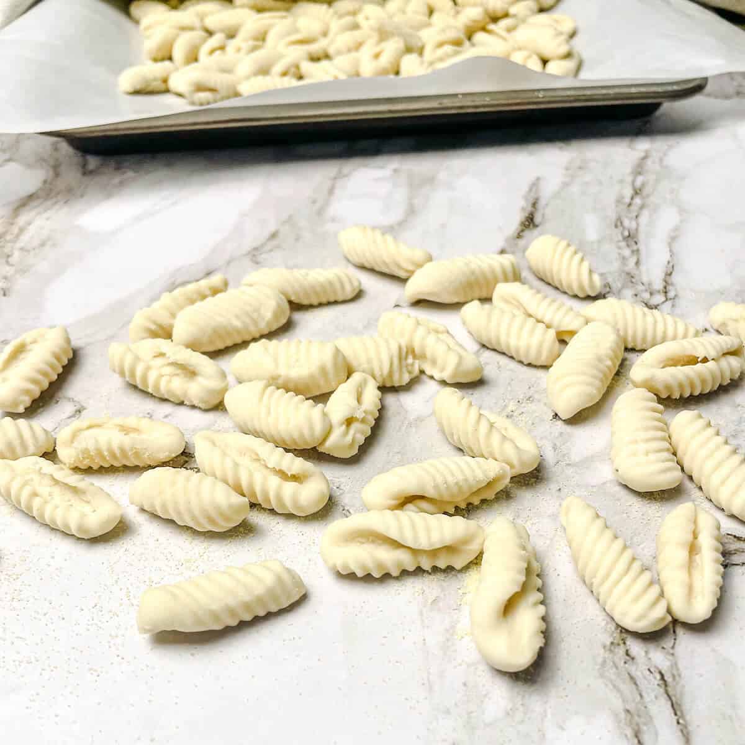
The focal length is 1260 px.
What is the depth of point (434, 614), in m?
0.43
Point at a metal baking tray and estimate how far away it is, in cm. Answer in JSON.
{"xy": [379, 118], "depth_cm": 61.4}
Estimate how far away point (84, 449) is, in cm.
46.4
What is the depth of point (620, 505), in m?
0.46
